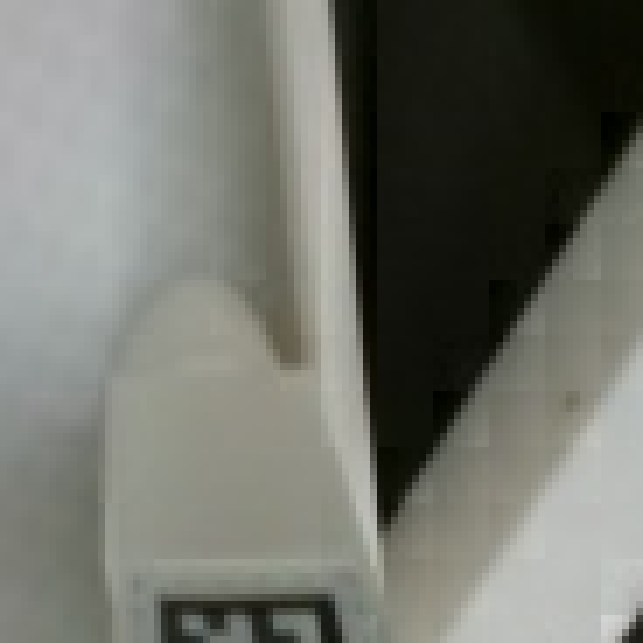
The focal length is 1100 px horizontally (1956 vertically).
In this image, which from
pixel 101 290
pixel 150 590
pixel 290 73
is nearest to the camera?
pixel 150 590

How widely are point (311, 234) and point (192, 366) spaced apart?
0.025 metres

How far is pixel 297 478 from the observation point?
14.3cm

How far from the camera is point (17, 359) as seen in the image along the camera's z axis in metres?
0.184

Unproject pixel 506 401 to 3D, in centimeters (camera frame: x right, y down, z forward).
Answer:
(3.1, 0.8, 19.4)

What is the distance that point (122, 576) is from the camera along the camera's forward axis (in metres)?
0.128

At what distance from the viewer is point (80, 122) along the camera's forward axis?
18.0cm

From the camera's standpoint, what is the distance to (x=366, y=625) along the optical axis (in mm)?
122

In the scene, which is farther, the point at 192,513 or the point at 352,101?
the point at 352,101

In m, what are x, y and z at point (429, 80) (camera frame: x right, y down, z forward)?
(0.018, -0.022, 0.191)

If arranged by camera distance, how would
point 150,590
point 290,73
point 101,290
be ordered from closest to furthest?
point 150,590 → point 290,73 → point 101,290

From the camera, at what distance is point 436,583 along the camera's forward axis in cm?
18.6

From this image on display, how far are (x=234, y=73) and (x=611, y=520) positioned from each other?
0.072 m

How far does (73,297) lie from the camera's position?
18.4 cm

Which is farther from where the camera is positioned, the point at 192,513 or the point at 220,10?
the point at 220,10

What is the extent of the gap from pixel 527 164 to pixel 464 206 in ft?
0.036

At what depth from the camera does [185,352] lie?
180 millimetres

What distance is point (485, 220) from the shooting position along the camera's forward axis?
197 millimetres

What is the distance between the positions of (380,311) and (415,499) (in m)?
0.020

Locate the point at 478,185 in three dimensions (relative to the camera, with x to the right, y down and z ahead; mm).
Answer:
(26, -13, 196)

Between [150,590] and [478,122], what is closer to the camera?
[150,590]

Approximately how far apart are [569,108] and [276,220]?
0.166ft

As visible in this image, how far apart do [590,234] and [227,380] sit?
0.225 ft
